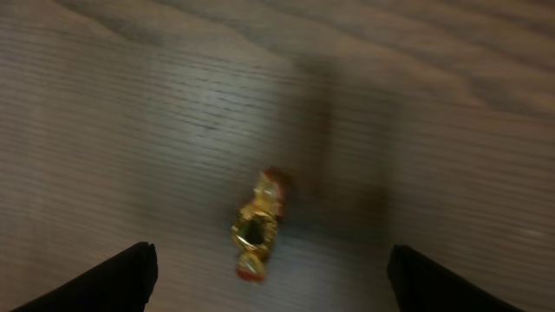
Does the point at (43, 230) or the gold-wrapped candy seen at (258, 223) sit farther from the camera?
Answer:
point at (43, 230)
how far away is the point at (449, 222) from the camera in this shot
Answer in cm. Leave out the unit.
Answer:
14.0
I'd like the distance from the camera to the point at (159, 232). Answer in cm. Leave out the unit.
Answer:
15.2
